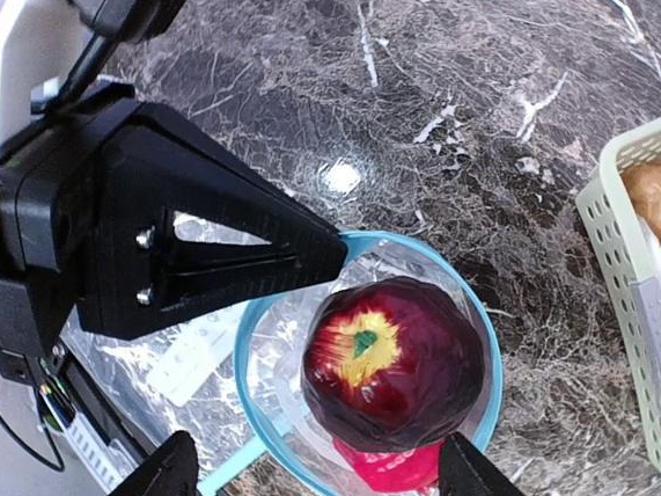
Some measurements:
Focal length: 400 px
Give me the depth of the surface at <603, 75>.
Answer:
0.225 m
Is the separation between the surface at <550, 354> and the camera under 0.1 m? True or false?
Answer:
false
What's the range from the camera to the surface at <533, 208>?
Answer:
0.233 m
